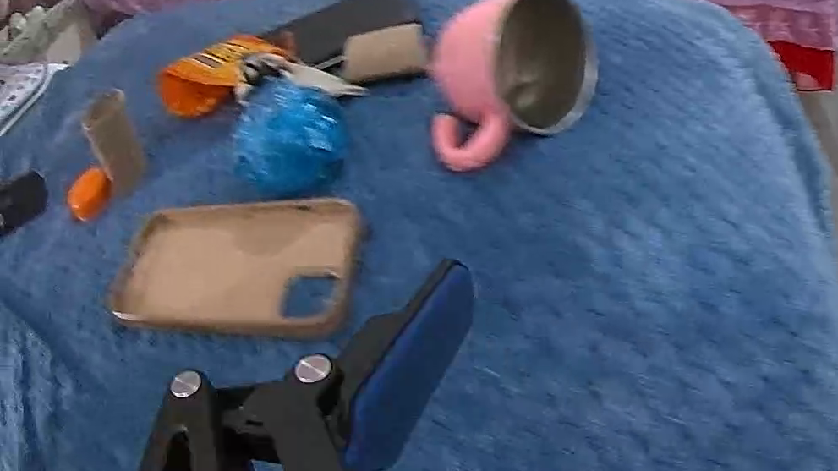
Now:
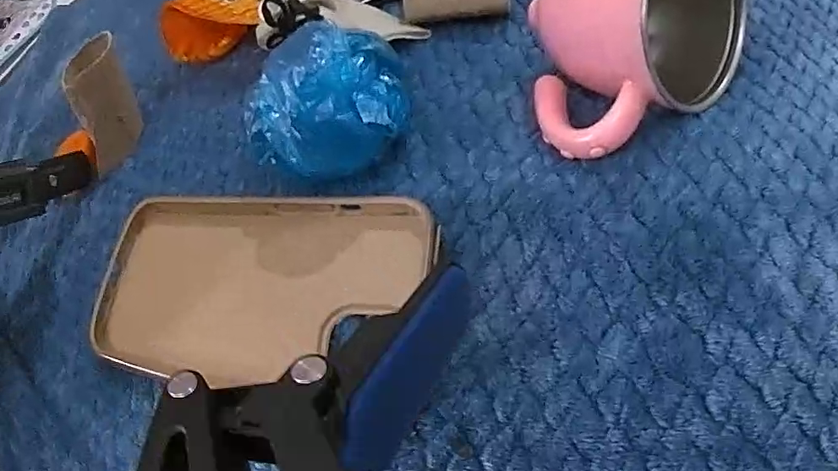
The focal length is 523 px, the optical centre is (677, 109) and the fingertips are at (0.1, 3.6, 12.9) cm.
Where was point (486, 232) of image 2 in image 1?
[394, 221]
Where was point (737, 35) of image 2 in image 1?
[584, 76]
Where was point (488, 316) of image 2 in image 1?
[391, 275]
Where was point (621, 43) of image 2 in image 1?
[485, 87]
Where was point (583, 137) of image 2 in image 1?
[463, 155]
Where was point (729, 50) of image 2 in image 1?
[577, 87]
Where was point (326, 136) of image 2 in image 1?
[288, 158]
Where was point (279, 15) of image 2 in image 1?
[253, 76]
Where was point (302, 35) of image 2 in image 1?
[268, 87]
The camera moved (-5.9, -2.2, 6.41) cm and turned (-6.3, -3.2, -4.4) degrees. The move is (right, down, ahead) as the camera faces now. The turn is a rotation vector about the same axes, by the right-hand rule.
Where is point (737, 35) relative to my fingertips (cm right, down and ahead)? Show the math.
Match in image 1: (584, 76)
Lens distortion: small
Corrected for the turn = (584, 76) rotated by (6.3, 3.2, 4.4) degrees = (618, 12)
Disparity in x = 618 - 737 = -119 px
Pixels from centre = 618 - 677 = -59 px
Depth = (focal length * move right - pixels from centre * move ahead) / disparity = (523 * (-5.9) - (-59) * 6.41) / (-119) = (-3085.7 - (-378.19)) / (-119) = -2707.51 / (-119) = 22.8 cm
Right of the camera = (x - centre x) * depth / focal length = (737 - 677) * 22.8 / 523 = 2.6 cm
Down from the camera = (y - centre y) * depth / focal length = (35 - 109) * 22.8 / 523 = -3.2 cm
Offset = (right, down, depth) - fingertips = (2.6, -3.2, 22.8) - (0.1, 3.6, 12.9) = (2.5, -6.8, 9.9) cm
Between the fingers? no
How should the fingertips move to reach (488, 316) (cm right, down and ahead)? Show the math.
Match in image 1: (391, 275)
Lens distortion: significant, but it mostly cancels in the depth
Corrected for the turn = (391, 275) rotated by (6.3, 3.2, 4.4) degrees = (425, 190)
Disparity in y = 190 - 316 = -126 px
Pixels from centre = 190 - 109 = 81 px
Depth = (focal length * move down - pixels from centre * move ahead) / disparity = (523 * (-2.2) - 81 * 6.41) / (-126) = (-1150.6 - 519.21) / (-126) = -1669.81 / (-126) = 13.3 cm
Right of the camera: about -5.4 cm
Down from the camera: about 5.9 cm
Offset = (right, down, depth) - fingertips = (-5.4, 5.9, 13.3) - (0.1, 3.6, 12.9) = (-5.5, 2.3, 0.4) cm
Between the fingers? no
